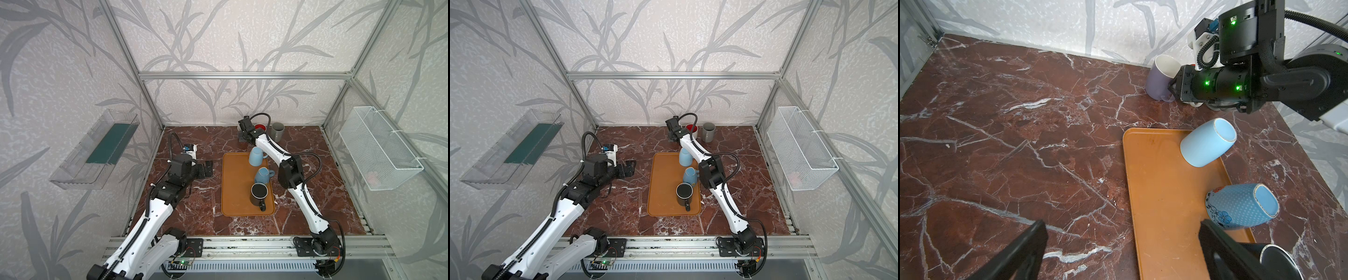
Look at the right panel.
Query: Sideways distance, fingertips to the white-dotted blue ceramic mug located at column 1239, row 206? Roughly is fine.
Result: Right by 22 cm.
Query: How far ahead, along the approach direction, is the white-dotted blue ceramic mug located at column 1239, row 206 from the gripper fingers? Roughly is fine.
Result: Approximately 14 cm.
